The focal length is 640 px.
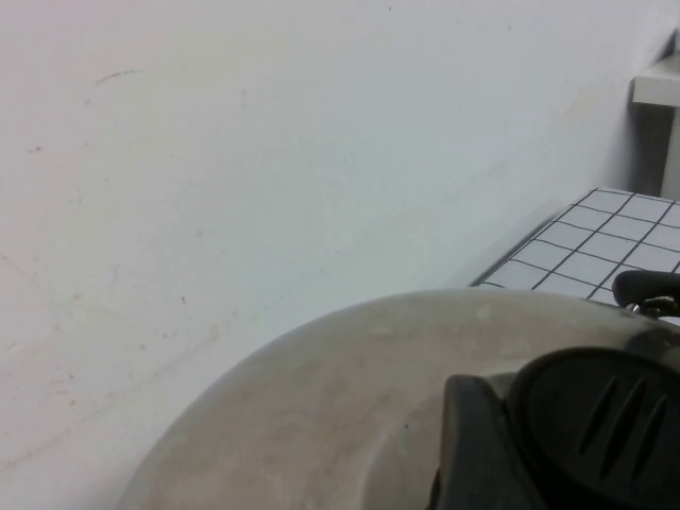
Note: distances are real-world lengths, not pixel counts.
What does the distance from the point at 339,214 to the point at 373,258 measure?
4.8cm

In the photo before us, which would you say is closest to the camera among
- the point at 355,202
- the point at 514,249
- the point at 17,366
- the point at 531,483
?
the point at 531,483

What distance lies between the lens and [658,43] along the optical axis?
754 mm

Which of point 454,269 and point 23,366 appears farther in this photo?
point 454,269

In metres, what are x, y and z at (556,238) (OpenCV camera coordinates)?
(0.178, -0.020, 0.520)

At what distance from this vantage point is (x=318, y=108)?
1.069ft

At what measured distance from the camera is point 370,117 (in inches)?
14.20

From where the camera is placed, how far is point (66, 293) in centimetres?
24.0

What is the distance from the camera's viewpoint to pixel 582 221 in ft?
1.787

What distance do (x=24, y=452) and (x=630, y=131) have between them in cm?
70.7

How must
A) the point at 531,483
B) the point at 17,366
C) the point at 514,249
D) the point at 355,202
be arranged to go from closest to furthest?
the point at 531,483 < the point at 17,366 < the point at 355,202 < the point at 514,249

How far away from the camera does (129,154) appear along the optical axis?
0.248 m

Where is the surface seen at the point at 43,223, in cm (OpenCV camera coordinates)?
(-10.3, -1.4, 22.8)

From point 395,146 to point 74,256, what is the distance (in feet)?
0.687

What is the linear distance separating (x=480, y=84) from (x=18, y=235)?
0.331m

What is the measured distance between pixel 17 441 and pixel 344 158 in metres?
0.207

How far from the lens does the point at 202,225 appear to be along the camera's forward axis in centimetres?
28.3

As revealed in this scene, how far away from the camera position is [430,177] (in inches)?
16.75

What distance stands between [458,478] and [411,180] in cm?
34.3

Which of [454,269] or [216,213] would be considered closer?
[216,213]

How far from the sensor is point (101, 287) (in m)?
0.251

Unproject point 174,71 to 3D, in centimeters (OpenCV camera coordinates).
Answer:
(-6.4, -7.6, 25.6)

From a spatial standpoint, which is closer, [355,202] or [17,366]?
[17,366]
